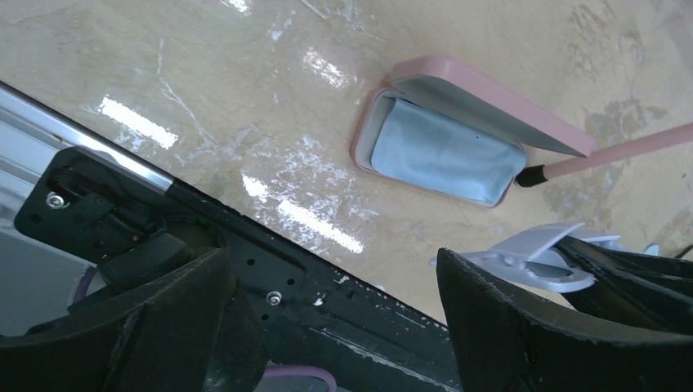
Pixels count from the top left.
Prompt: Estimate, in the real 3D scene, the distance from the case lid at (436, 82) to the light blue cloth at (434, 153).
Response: 0.090 m

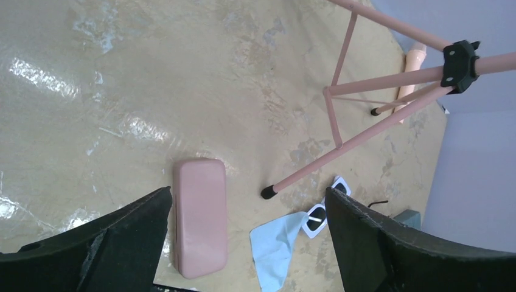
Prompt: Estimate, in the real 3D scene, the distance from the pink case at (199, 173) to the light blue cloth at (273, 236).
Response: 0.201 m

